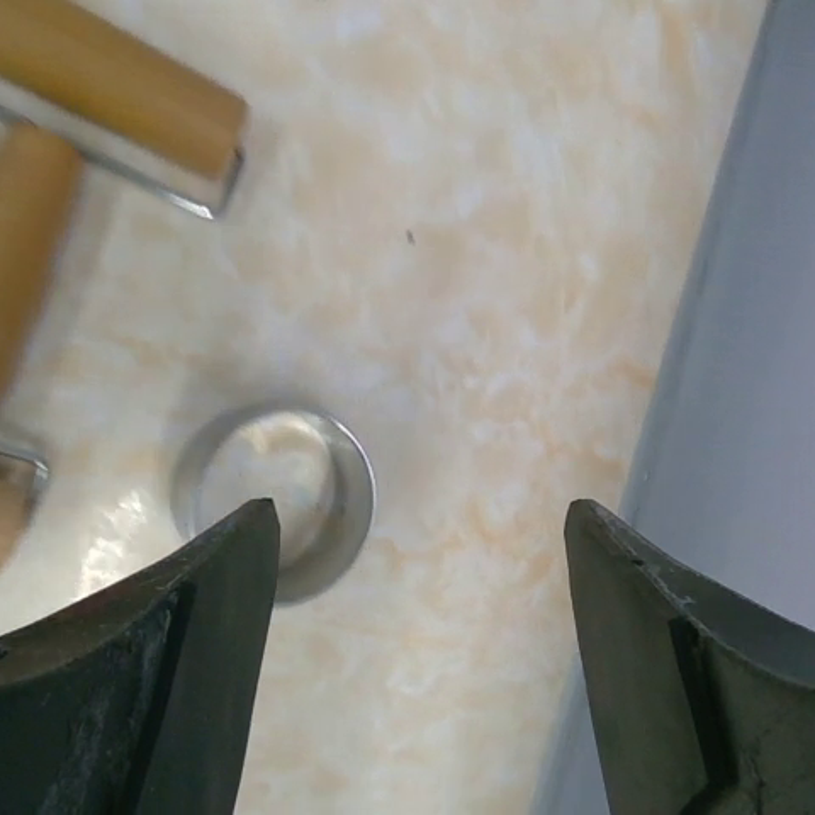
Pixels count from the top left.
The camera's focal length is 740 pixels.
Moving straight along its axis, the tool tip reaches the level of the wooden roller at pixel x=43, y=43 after 14.0cm.
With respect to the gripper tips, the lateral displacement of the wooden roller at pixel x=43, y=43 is 11.3cm to the left.
